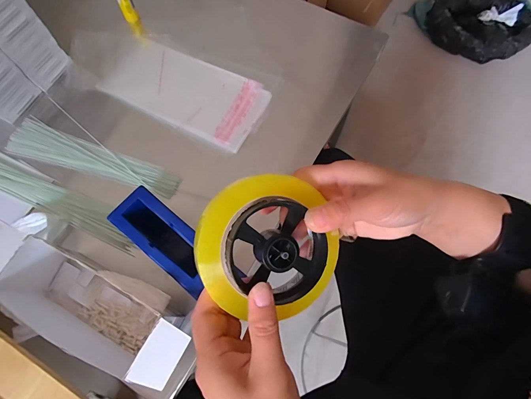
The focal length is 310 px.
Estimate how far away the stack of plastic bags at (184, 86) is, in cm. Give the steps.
Endpoints: (107, 34), (266, 108)
True size: about 34.0 cm
Size in the image = sqrt((266 - 107)^2 + (108 - 34)^2) = 175 px
Depth = focal length * true size / size in the image = 310 * 34.0 / 175 = 60.2 cm
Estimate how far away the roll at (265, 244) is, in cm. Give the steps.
Endpoints: (278, 174), (279, 320)
True size: about 11.4 cm
Size in the image = sqrt((279 - 278)^2 + (320 - 174)^2) = 146 px
Depth = focal length * true size / size in the image = 310 * 11.4 / 146 = 24.2 cm
